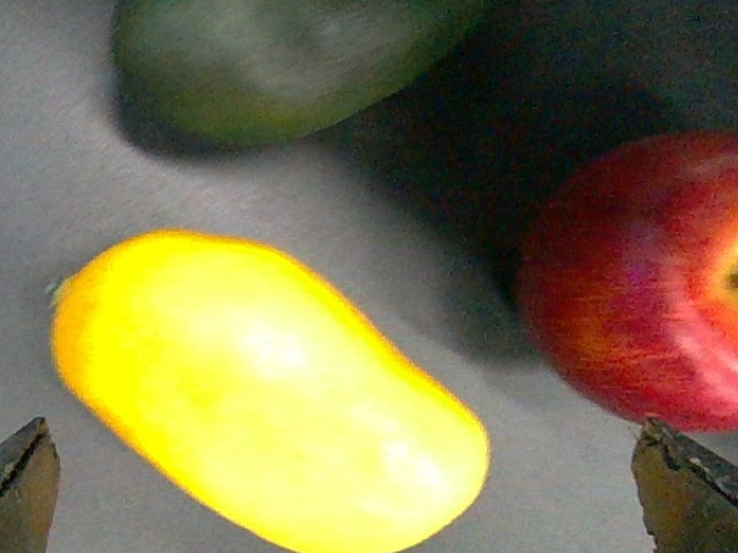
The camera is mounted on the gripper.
Compared with the left side of the image, does the right side show less or more of the red apple seen at (x=687, y=281)?
More.
If this image loads line by line from the top down, which of the red apple seen at (x=687, y=281) or the dull green fruit seen at (x=301, y=9) appears on screen first?
The dull green fruit.
From the camera's angle, does the red apple seen at (x=687, y=281) head right if it's pushed at the dull green fruit seen at (x=301, y=9)?
No.
